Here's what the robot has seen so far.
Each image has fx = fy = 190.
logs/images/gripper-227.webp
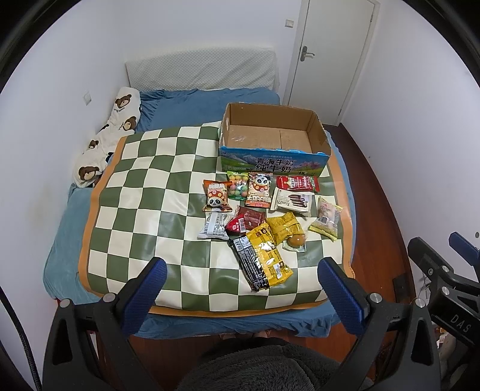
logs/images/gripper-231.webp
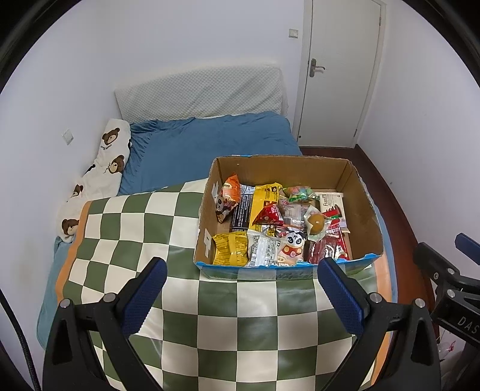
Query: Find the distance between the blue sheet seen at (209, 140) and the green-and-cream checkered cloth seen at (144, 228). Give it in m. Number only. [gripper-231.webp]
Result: 0.942
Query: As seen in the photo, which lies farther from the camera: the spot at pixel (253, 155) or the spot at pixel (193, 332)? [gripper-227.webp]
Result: spot at pixel (193, 332)
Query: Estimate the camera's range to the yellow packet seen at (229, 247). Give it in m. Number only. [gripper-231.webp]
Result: 0.353
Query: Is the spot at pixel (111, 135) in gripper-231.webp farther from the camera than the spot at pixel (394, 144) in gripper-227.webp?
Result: no
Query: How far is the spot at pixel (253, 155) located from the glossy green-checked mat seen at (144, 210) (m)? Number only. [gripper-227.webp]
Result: 0.314
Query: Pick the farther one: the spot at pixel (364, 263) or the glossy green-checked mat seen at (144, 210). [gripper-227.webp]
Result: spot at pixel (364, 263)
